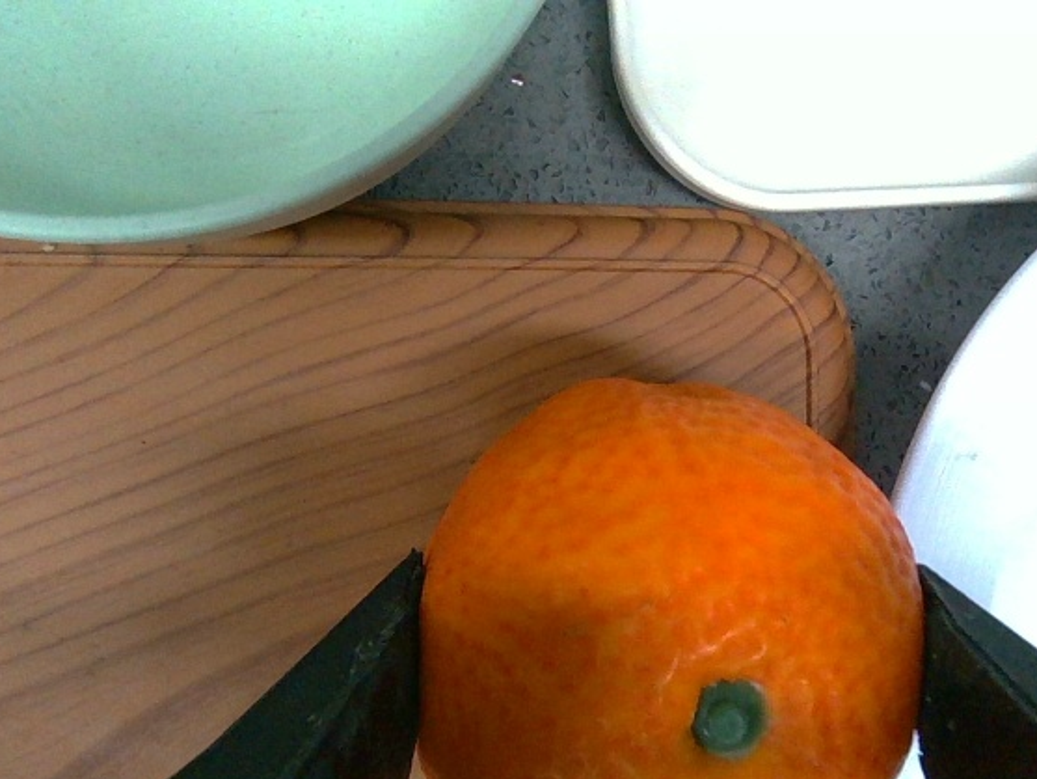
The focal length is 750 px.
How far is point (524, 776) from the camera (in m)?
0.080
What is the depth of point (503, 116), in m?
0.152
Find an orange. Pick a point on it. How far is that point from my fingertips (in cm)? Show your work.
Where the fingertips would meet: pixel (662, 593), depth ≈ 10.2 cm
Orange: pixel (673, 610), depth ≈ 7.7 cm
Forward = object depth - fingertip depth = 7.7 - 10.2 = -2.5 cm
Right of the fingertips ≈ -0.1 cm
Down from the fingertips ≈ -0.3 cm
Total distance = sqrt(forward^2 + right^2 + down^2) = sqrt((-2.5)^2 + (-0.1)^2 + (-0.3)^2) = 2.5 cm
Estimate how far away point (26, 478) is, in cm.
13.2
